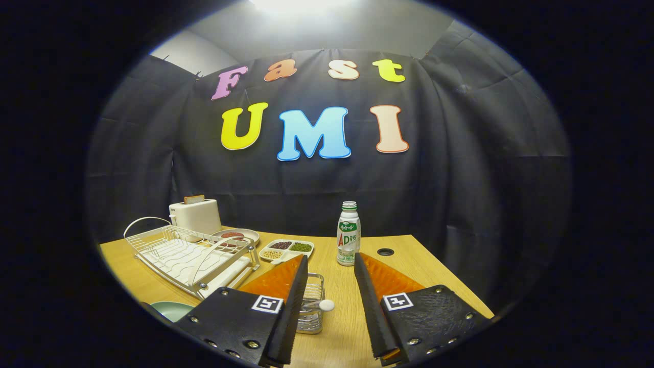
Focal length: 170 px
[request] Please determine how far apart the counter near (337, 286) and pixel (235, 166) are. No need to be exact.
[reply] Approx. 79 centimeters
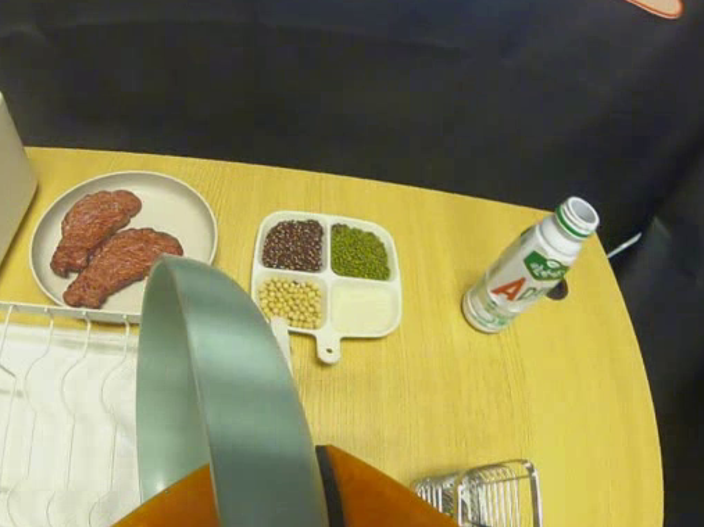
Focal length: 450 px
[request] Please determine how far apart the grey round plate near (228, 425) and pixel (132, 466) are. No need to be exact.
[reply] Approx. 30 centimeters
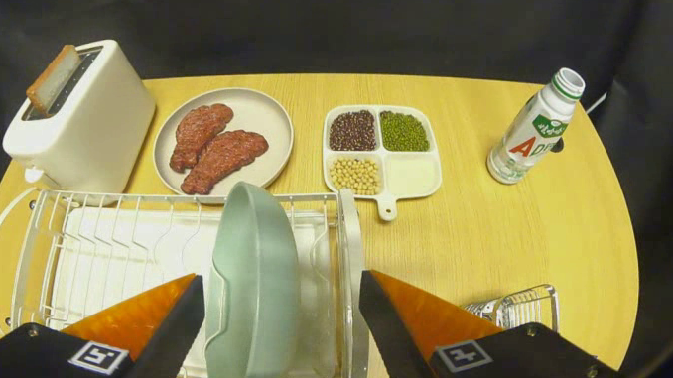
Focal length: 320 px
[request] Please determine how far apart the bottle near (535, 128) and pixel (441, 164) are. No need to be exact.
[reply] Approx. 15 centimeters
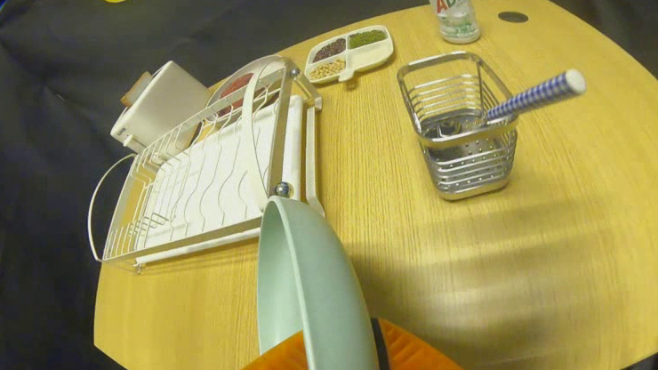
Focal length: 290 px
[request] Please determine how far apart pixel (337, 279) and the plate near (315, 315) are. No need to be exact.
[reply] Approx. 2 centimeters
